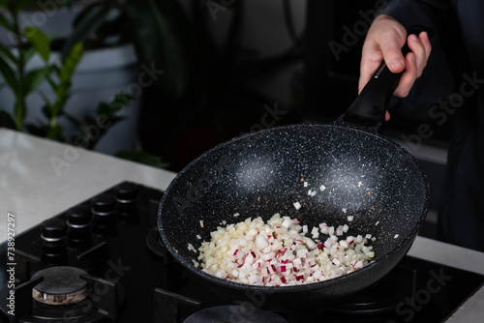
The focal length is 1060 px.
* **3D distance between the frying pan at pixel [278, 186] and the gas burner cap at pixel [60, 285]:** 0.29 meters.
* **the gas burner cap at pixel [60, 285] distance from lens:** 1.14 meters.
* **camera-to-frying pan at pixel [278, 186] distance:** 1.26 meters.
* **lens-to-pixel [190, 249] distance:** 1.17 meters.
* **pixel [134, 223] range from camera:** 1.30 meters.
* **pixel [1, 241] range from camera:** 1.26 meters.
* **pixel [287, 202] depth:** 1.26 meters.
